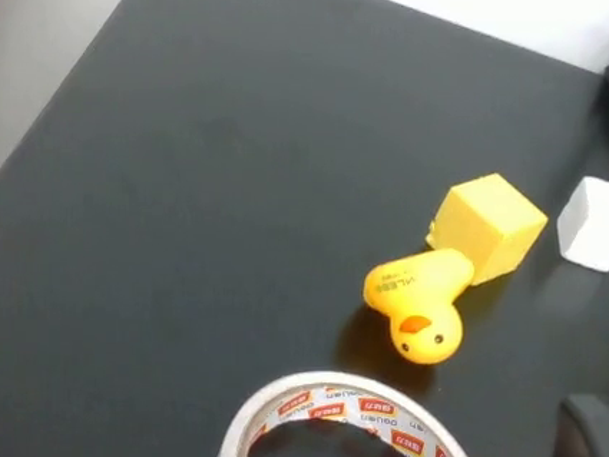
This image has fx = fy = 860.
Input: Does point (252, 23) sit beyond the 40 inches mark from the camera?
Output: No.
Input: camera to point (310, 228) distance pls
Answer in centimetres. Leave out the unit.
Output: 43.1
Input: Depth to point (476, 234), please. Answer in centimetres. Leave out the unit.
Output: 42.2
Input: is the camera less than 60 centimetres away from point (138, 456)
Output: Yes.
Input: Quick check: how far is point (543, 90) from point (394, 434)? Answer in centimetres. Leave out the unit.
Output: 37.8
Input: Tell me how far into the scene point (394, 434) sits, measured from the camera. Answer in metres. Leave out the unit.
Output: 0.334
